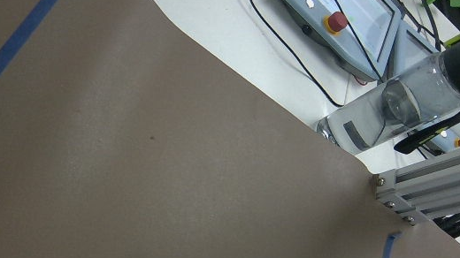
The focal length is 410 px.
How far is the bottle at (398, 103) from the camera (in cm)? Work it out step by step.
Actual size ≈ 6.6 cm
Edges: (387, 81), (411, 129)
Apparent size = sqrt((411 - 387)^2 + (129 - 81)^2) = 54 px
Distance from the camera = focal length * actual size / apparent size = 410 * 6.6 / 54 = 50.1 cm
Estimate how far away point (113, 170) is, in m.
0.301
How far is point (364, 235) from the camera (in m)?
0.420
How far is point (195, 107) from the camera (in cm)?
35.9
